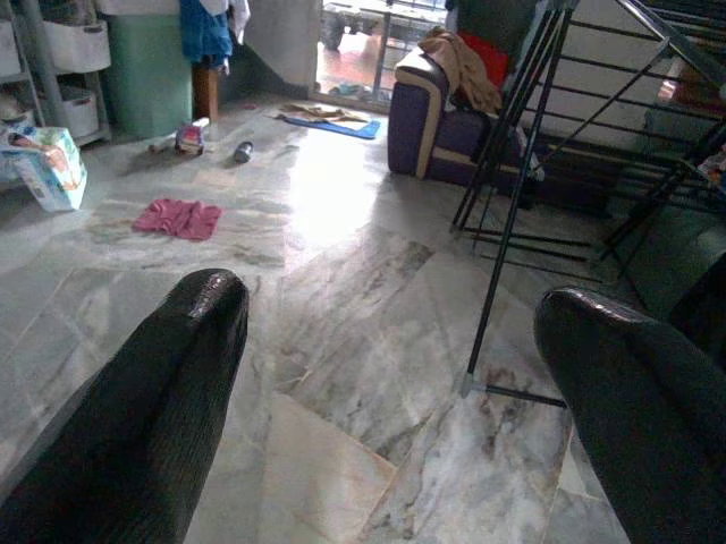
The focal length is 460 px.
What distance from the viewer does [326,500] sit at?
2.770 ft

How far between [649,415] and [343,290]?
49.75 inches

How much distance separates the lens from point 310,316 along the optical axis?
1.217 metres

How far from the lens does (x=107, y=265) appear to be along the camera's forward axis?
1251 millimetres

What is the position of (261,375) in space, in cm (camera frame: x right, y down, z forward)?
(-23.5, 23.2, 103.7)

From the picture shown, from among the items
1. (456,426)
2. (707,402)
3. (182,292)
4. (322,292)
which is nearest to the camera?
(707,402)

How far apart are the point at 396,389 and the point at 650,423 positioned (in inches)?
40.76

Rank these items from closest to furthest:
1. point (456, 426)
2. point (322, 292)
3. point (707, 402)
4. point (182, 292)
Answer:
point (707, 402) → point (182, 292) → point (456, 426) → point (322, 292)

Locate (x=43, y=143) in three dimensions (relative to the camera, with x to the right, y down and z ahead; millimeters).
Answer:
(-953, -382, 1356)

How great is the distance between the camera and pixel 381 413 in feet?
3.317

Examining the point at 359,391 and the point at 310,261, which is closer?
the point at 359,391

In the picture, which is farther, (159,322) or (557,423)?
(557,423)

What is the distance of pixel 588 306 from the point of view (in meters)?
0.088

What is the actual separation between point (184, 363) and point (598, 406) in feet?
0.225

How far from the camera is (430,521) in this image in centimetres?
84.5

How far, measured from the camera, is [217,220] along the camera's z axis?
150.8cm

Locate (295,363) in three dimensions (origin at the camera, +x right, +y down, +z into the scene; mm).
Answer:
(-166, 212, 1080)

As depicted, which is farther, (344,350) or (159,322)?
(344,350)

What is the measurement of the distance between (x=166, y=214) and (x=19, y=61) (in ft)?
2.162

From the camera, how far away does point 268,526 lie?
795 millimetres

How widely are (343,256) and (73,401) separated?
1.397 m

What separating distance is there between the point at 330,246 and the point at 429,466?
0.773 m

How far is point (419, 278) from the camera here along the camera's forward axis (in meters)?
1.430
